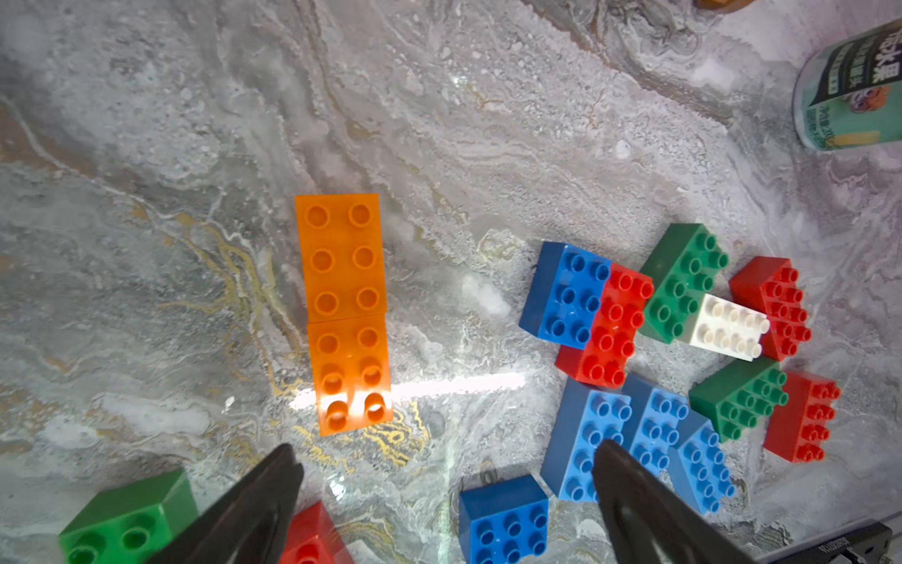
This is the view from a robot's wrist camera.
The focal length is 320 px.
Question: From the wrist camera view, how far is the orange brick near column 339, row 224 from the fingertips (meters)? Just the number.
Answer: 0.088

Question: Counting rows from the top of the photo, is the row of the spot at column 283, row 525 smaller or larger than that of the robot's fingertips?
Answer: larger

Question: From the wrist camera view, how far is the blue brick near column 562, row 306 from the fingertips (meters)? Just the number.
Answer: 0.097

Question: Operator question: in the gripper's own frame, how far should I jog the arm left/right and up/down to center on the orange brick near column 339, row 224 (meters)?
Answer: 0.043 to the left and 0.048 up

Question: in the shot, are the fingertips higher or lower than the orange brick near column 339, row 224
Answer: lower

